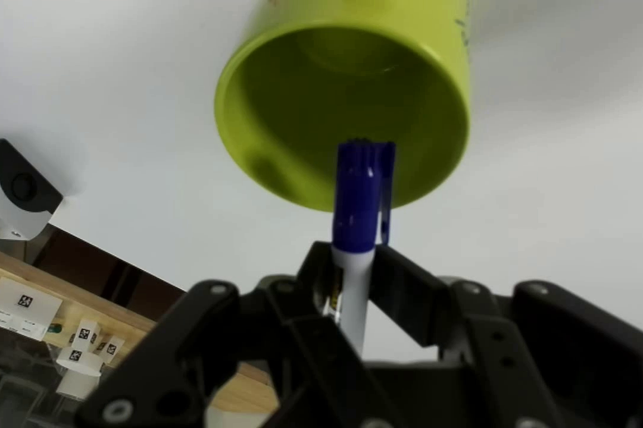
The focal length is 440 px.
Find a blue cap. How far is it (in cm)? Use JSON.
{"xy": [364, 158], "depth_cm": 14.2}
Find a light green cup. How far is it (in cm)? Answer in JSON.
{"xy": [345, 70], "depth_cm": 23.0}
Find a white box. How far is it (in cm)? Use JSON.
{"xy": [20, 308], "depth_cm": 86.4}
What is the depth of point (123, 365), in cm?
9.2
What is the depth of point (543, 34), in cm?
20.0
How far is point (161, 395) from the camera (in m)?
0.085
